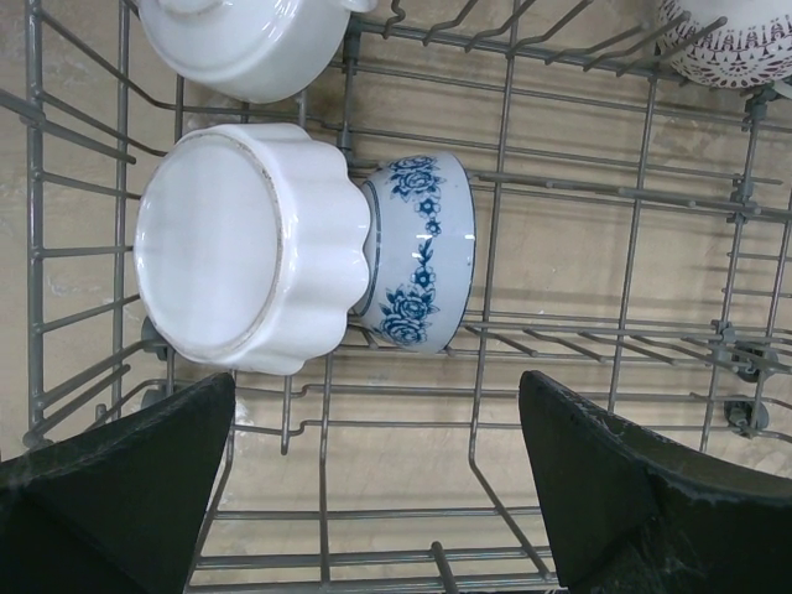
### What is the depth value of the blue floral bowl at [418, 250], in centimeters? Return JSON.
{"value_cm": 23}

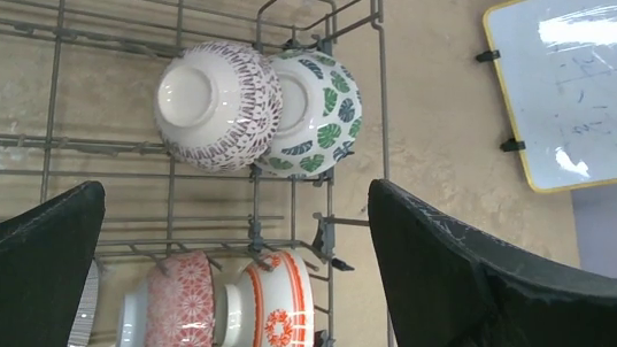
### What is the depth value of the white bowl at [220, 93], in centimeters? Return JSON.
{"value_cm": 33}

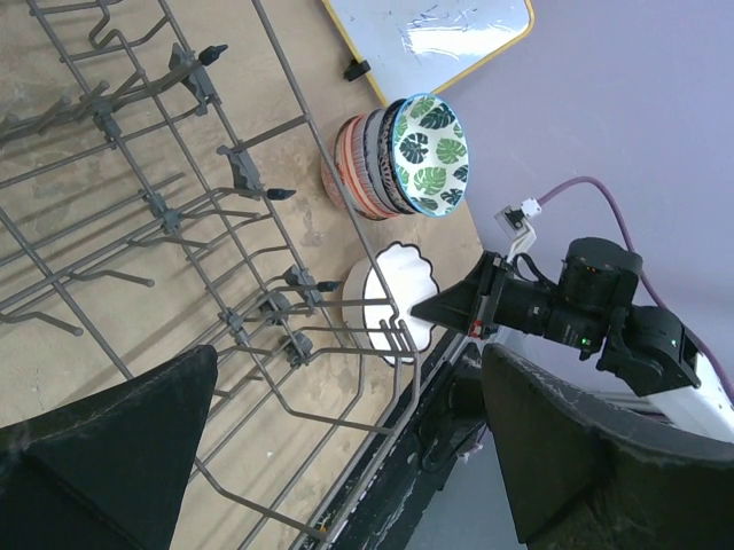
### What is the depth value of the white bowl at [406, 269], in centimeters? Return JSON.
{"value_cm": 54}

